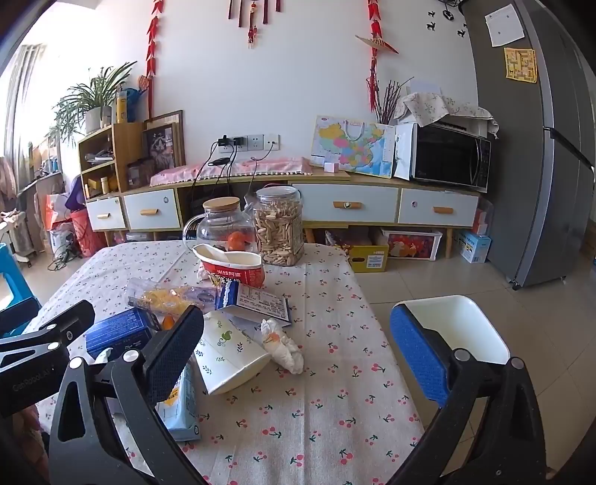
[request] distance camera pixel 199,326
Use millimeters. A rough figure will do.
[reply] 98 mm
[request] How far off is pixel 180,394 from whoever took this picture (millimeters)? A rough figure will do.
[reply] 176 mm
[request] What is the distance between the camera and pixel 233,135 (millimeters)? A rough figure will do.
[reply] 1128 mm
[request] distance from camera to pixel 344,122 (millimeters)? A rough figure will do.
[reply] 1052 mm
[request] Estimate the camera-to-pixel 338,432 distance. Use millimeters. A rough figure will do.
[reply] 174 mm
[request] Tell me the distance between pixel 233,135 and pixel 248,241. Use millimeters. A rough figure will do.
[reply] 886 mm
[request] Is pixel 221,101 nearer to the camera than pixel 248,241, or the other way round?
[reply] pixel 248,241
